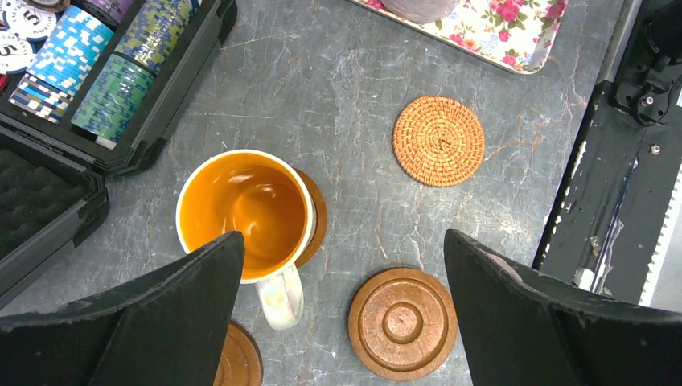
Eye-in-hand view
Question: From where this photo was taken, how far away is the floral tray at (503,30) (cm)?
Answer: Maybe 38.8 centimetres.

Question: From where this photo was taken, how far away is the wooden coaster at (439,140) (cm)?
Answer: Maybe 36.7 centimetres.

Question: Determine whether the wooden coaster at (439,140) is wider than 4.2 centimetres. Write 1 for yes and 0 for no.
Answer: 1

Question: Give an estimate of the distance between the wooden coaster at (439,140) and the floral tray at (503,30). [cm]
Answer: Somewhere around 15.1 centimetres.

